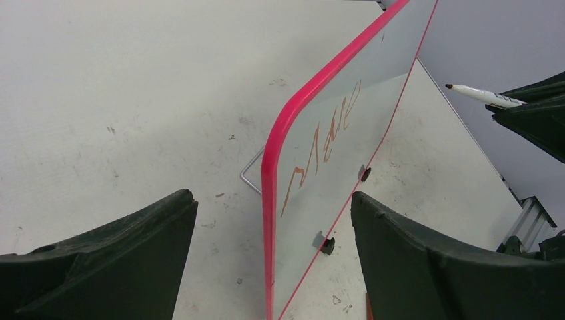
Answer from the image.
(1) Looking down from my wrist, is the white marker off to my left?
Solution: nope
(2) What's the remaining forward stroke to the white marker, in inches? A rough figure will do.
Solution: approximately 4 inches
